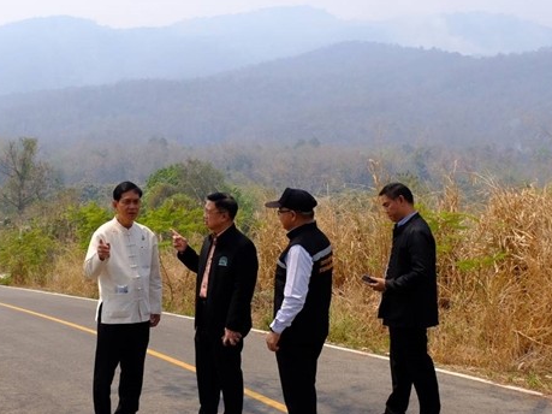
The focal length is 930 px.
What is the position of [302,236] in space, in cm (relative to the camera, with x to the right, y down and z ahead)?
(18, 21, 644)

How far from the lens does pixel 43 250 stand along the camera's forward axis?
103ft

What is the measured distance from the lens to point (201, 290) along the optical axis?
7191 millimetres

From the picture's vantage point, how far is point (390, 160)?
19.2 meters

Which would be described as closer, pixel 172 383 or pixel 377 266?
pixel 172 383

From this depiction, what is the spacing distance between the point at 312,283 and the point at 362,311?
7.83 m

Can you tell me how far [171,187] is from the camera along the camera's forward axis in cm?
4974

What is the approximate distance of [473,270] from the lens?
42.0ft

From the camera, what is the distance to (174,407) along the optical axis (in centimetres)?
855

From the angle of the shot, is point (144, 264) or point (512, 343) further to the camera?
point (512, 343)

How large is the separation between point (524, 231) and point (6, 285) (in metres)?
22.9

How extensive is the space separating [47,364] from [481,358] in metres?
5.17

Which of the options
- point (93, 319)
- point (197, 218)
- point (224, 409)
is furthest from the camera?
point (197, 218)

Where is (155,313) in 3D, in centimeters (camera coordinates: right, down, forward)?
(-98, 87, 750)

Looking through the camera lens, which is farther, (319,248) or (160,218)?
(160,218)

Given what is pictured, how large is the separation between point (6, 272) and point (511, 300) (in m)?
31.5

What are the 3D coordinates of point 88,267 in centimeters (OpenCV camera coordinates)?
(-148, 48, 726)

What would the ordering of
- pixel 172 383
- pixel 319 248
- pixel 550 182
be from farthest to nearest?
pixel 550 182
pixel 172 383
pixel 319 248

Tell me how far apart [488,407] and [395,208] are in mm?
2334

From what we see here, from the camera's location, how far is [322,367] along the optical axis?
10621 mm

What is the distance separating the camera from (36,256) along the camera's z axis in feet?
102

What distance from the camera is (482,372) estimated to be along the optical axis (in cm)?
1030

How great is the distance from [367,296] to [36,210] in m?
56.1
